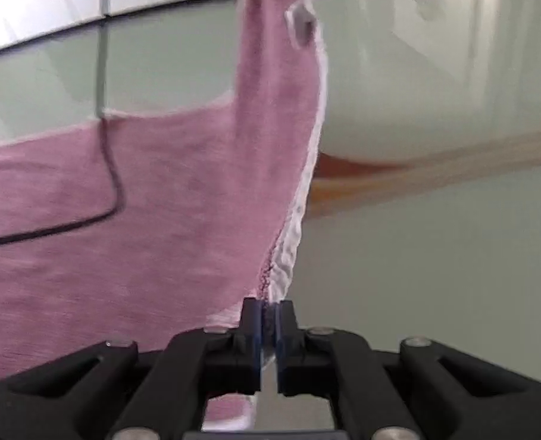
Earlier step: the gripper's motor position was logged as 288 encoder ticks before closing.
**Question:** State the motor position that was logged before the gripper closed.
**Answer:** 288 encoder ticks

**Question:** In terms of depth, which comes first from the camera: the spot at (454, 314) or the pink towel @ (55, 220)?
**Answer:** The spot at (454, 314)

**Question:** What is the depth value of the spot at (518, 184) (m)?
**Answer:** 0.373 metres

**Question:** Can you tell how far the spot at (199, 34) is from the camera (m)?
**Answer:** 0.635 metres

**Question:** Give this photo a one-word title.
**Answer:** Gripping

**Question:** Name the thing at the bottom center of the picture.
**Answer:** A black two-fingered gripper

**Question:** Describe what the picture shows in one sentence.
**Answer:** A black gripper holds the white-trimmed edge of a pink cloth above a pale, shiny surface, with a dark cable at the left.

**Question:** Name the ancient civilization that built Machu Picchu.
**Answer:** The Inca civilization built Machu Picchu.

